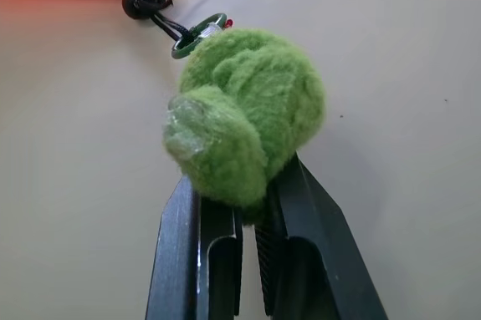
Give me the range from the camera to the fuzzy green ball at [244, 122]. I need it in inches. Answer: Approx. 2.6in
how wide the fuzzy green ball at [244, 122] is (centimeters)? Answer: Approx. 3.3cm
